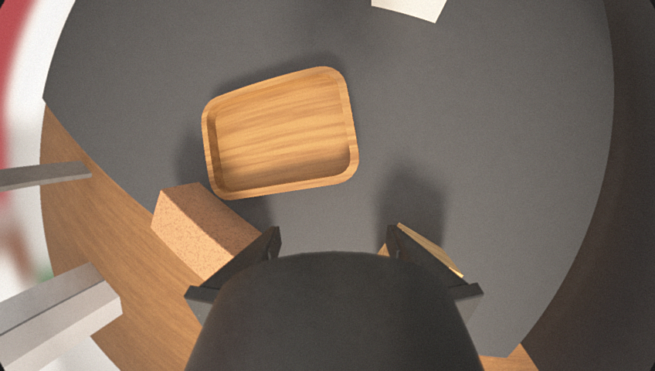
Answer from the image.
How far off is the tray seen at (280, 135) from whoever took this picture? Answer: 20.6 cm
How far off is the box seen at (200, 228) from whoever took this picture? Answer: 16.9 cm
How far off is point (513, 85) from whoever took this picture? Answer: 16.6 cm
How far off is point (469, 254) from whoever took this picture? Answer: 19.5 cm
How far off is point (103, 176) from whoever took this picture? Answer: 114.2 cm
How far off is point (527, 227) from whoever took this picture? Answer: 18.1 cm
